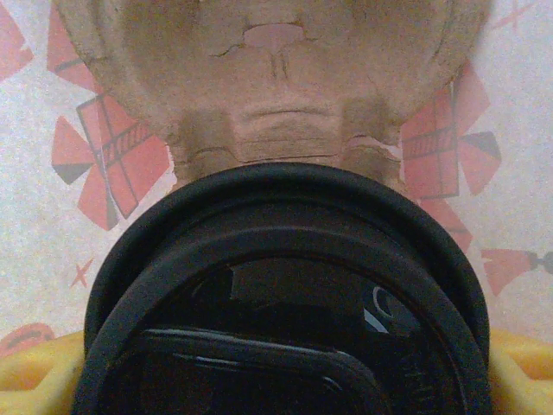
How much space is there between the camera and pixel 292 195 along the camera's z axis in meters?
0.07

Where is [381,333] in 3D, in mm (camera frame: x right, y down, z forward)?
(19, 23, 61)

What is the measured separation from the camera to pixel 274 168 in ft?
0.21

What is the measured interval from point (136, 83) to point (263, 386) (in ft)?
0.27

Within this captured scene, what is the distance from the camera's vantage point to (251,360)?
0.06 meters

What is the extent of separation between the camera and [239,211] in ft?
0.21

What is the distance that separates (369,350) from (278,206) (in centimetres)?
3.1

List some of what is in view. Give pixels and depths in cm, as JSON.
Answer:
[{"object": "black round lid", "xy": [276, 251], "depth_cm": 5.8}]

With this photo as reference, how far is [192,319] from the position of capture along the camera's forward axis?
0.06m

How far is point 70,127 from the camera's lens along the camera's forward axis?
16.2cm

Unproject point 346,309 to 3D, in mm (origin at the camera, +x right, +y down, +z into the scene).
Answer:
(12, 19, 61)

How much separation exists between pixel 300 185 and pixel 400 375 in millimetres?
39

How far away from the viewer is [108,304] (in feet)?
0.23

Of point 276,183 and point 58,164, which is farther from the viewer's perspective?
point 58,164

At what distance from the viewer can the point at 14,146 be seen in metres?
0.16
